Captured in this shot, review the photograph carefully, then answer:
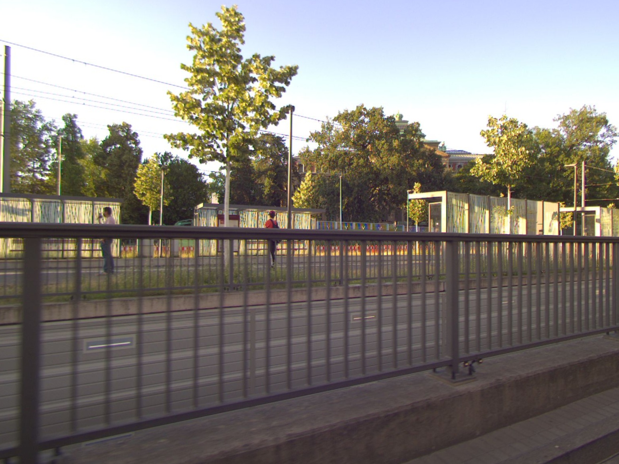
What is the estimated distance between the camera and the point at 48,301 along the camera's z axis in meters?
6.03

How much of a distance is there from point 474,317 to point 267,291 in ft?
19.9

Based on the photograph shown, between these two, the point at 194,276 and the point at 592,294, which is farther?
the point at 194,276

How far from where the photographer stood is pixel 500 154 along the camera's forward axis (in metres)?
13.6

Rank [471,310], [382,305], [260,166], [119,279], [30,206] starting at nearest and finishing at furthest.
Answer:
[119,279], [382,305], [471,310], [30,206], [260,166]

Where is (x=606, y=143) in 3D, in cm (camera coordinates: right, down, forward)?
(4952, -1413, 6471)

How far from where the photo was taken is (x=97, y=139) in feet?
238

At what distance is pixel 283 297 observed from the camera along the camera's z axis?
25.4 ft

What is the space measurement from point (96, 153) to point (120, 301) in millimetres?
60943

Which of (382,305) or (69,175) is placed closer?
(382,305)

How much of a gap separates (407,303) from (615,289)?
5471 mm

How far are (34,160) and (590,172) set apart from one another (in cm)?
8748

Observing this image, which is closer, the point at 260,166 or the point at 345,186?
the point at 345,186

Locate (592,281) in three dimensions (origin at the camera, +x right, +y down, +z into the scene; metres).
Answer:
(2.72, 0.46, 3.73)

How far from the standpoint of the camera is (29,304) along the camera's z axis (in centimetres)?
587

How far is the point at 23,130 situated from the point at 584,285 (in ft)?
219

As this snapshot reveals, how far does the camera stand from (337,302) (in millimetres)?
8374

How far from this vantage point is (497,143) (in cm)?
1329

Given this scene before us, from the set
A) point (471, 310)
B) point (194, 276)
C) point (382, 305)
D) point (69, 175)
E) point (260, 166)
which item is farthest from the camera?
point (260, 166)

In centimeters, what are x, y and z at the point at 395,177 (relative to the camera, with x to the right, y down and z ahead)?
(1260, -766, 5758)

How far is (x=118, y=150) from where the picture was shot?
6365 centimetres

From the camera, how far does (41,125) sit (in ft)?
190

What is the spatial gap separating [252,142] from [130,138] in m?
59.6
